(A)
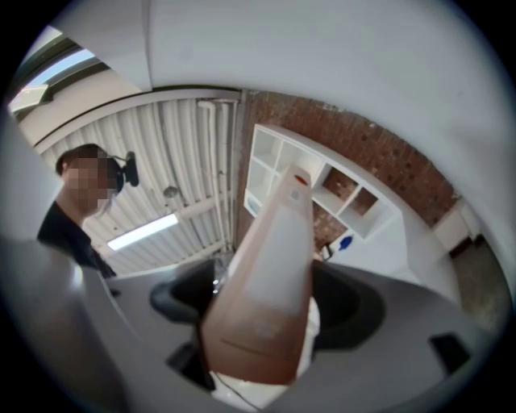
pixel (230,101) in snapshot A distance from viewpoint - 1.17 meters.
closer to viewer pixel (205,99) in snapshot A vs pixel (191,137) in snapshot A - Pixel (205,99) in snapshot A.
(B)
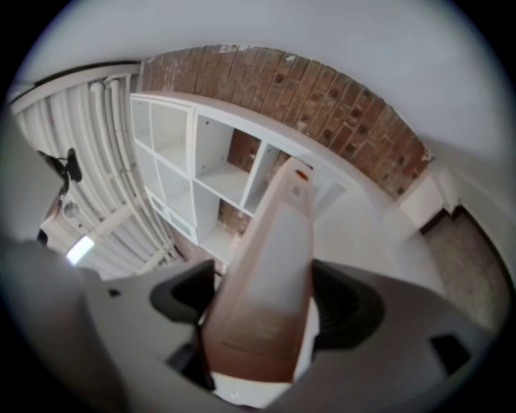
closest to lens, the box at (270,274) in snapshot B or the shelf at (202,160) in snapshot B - The box.
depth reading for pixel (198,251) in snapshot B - 2.31 meters.
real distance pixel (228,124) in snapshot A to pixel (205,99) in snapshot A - 0.50 meters.
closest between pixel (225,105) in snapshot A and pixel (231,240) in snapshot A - Pixel (225,105) in snapshot A.
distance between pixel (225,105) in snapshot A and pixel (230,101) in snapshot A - 0.09 meters.
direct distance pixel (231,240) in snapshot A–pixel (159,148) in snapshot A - 3.04 meters.
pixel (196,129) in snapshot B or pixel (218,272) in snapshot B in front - Pixel (196,129) in snapshot B.
